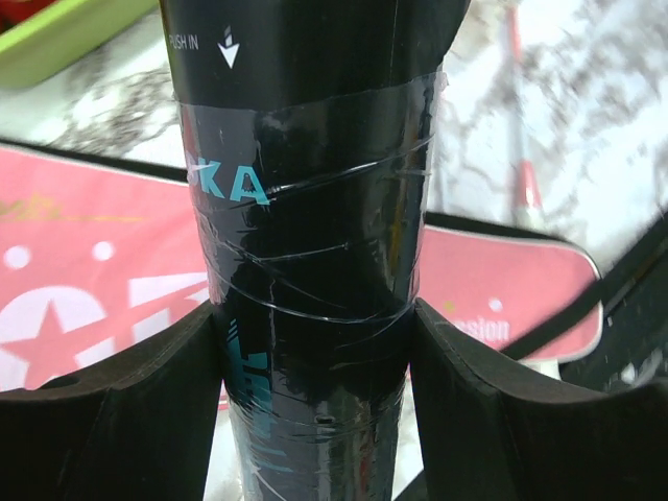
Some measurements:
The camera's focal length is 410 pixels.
Operator: Is a black tube in the frame? Yes or no?
Robot: Yes
